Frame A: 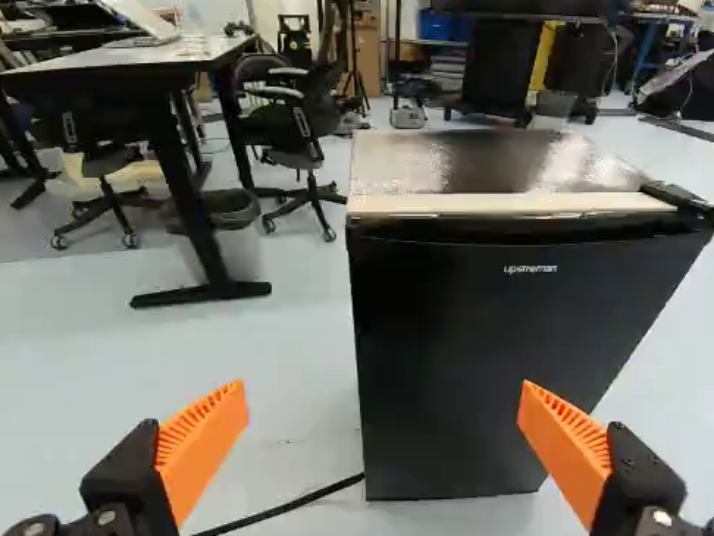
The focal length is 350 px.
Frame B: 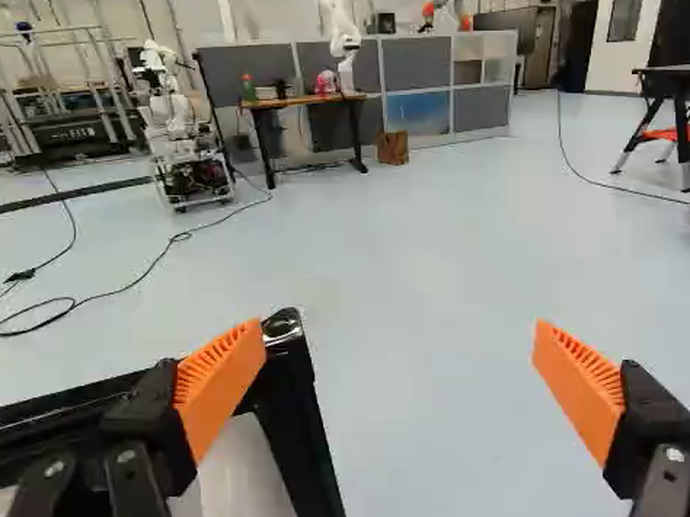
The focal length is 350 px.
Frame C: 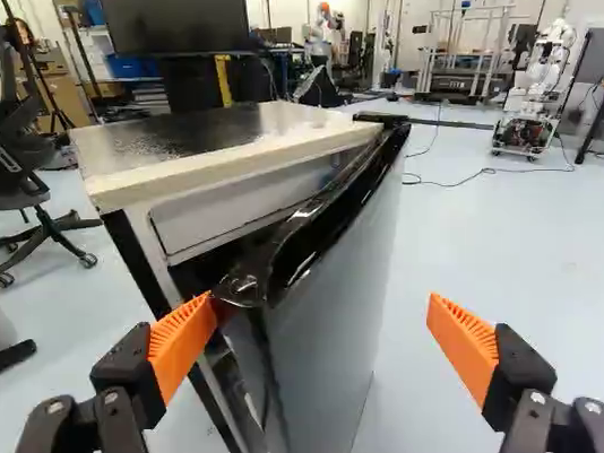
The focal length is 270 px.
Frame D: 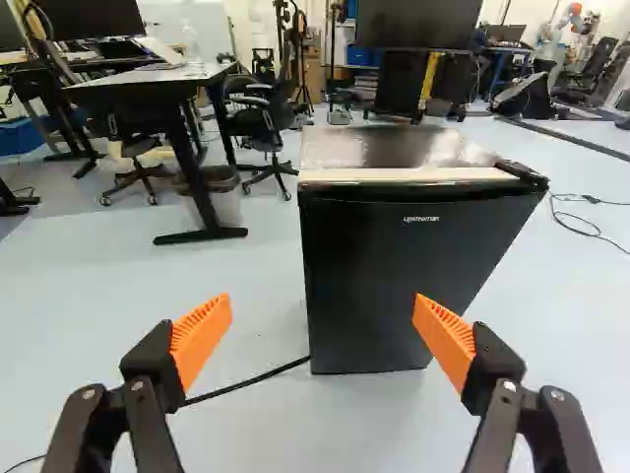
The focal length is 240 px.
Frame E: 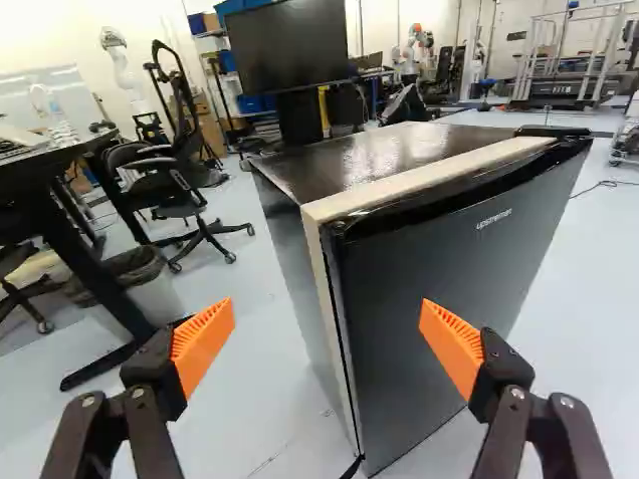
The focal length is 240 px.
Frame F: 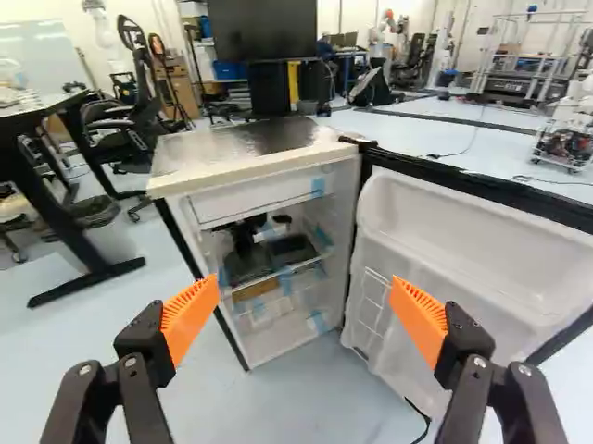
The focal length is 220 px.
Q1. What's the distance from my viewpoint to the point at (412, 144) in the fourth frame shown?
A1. About 0.57 m

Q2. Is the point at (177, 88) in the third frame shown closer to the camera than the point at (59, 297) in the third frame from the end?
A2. No

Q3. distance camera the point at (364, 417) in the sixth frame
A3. About 0.73 m

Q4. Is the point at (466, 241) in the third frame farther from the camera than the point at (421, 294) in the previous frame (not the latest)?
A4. Yes

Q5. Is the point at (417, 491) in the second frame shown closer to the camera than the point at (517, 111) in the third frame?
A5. Yes

